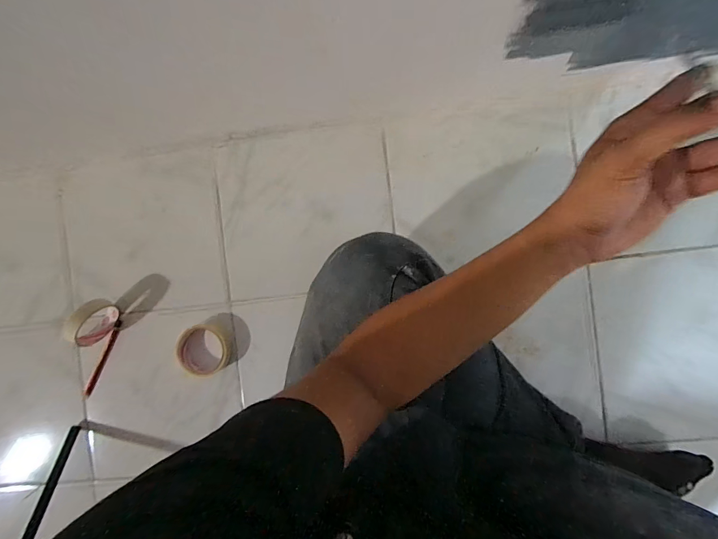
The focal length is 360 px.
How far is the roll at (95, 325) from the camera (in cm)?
60.8
